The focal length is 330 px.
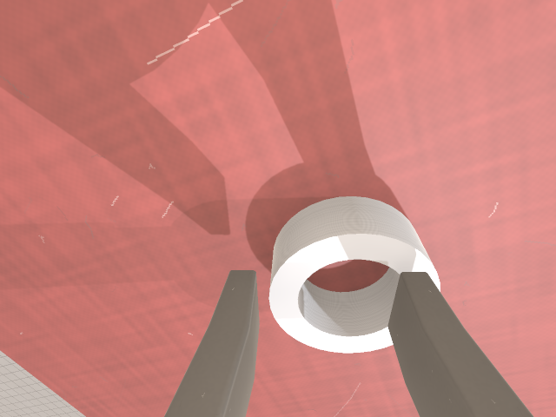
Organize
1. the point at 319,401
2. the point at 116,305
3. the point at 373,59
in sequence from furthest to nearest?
the point at 319,401 → the point at 116,305 → the point at 373,59

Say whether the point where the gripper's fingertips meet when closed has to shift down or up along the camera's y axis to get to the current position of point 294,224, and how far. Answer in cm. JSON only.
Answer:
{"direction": "up", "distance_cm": 2.0}

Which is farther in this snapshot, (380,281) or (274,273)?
(380,281)

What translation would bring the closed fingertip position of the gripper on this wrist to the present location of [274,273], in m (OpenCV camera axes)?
(-0.014, -0.007, 0.004)

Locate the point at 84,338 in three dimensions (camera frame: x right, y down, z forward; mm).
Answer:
(-84, 56, 144)

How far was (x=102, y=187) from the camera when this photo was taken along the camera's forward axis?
4.06 inches

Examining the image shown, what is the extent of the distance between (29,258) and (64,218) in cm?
2.7

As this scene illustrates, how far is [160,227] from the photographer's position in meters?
0.110

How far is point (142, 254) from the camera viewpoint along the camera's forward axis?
0.117 metres

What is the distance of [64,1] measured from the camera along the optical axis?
77 mm

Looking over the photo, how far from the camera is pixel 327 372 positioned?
14.9 cm

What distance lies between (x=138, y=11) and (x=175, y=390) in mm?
160

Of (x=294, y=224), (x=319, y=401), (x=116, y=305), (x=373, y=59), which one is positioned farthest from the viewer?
(x=319, y=401)

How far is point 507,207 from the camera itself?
0.100m

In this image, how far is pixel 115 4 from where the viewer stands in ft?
0.252

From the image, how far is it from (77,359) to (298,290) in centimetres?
12.1

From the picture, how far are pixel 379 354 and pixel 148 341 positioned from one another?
0.098 metres

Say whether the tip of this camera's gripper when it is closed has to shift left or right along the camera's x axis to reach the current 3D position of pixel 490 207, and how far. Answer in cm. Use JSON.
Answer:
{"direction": "right", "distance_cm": 5.1}

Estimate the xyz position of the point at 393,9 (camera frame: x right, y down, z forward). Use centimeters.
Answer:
(2.6, -4.5, 7.5)

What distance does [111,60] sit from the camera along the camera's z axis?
83 mm

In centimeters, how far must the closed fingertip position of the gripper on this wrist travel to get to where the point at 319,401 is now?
9.9

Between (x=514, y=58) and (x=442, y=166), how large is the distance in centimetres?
3.0

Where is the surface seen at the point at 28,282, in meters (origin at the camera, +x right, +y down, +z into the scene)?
(-0.095, 0.028, 0.127)

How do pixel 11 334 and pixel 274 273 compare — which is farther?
pixel 11 334

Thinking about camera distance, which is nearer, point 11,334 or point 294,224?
point 294,224

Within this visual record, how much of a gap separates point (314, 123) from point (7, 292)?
0.135m

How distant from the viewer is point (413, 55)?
0.261ft
